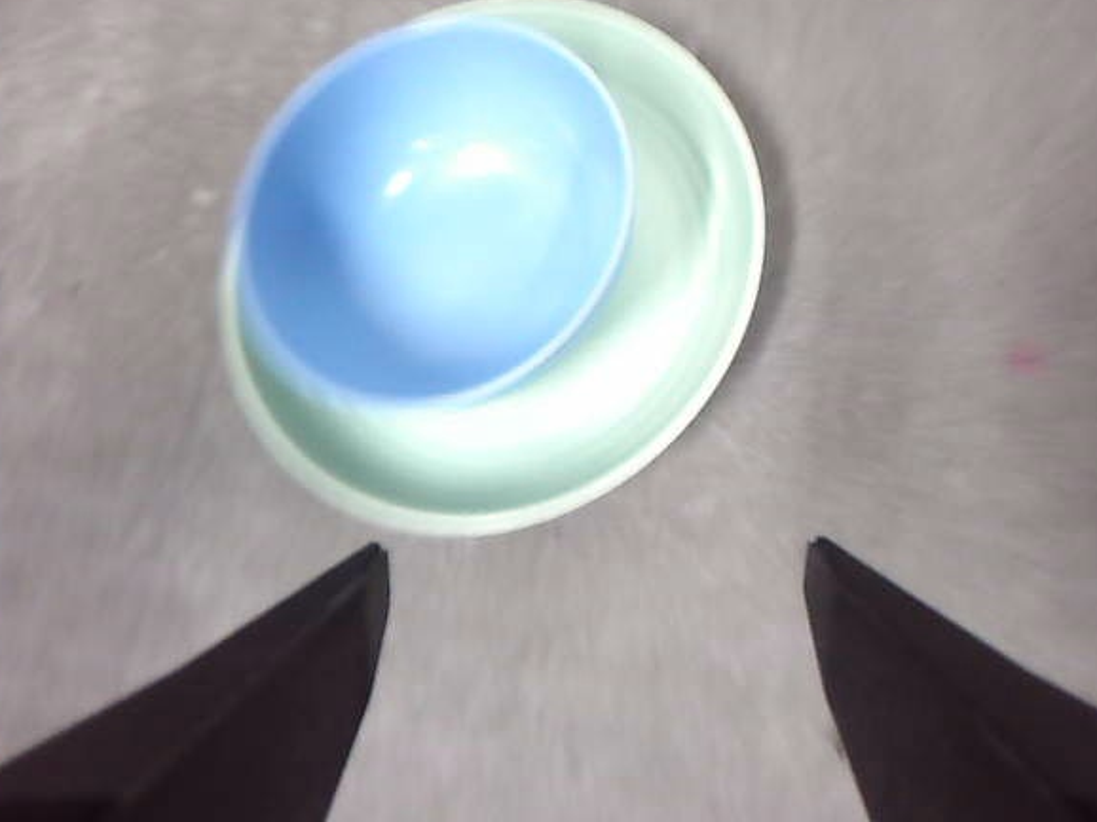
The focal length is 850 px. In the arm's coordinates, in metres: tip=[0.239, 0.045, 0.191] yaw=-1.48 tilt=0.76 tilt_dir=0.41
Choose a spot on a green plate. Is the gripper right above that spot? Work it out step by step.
Green plate: pixel (517, 460)
Spot straight below the gripper: (742, 627)
Offset right in the image ~ -0.075 m
Offset up in the image ~ 0.057 m
Image right, in the arm's axes = (cos(yaw), sin(yaw)) = (cos(-1.48), sin(-1.48)) = (0.091, -0.996)
Image up, in the arm's axes = (-sin(yaw), cos(yaw)) = (0.996, 0.091)
Move = offset right * image right + offset up * image up = -0.075 * (0.091, -0.996) + 0.057 * (0.996, 0.091) = (0.050, 0.080) m
New position = tip + move = (0.239, 0.045) + (0.050, 0.080) = (0.289, 0.125) m
Length of the move = sqrt(0.050**2 + 0.080**2) = 0.094 m
Lined up (within 0.02 m)? 0.094 >= 0.02, so no
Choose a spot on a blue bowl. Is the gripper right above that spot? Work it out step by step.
Blue bowl: pixel (437, 194)
Spot straight below the gripper: (742, 627)
Offset right in the image ~ -0.111 m
Offset up in the image ~ 0.167 m
Image right, in the arm's axes = (cos(yaw), sin(yaw)) = (cos(-1.48), sin(-1.48)) = (0.091, -0.996)
Image up, in the arm's axes = (-sin(yaw), cos(yaw)) = (0.996, 0.091)
Move = offset right * image right + offset up * image up = -0.111 * (0.091, -0.996) + 0.167 * (0.996, 0.091) = (0.156, 0.126) m
New position = tip + move = (0.239, 0.045) + (0.156, 0.126) = (0.395, 0.171) m
Length of the move = sqrt(0.156**2 + 0.126**2) = 0.201 m
Lined up (within 0.02 m)? 0.201 >= 0.02, so no
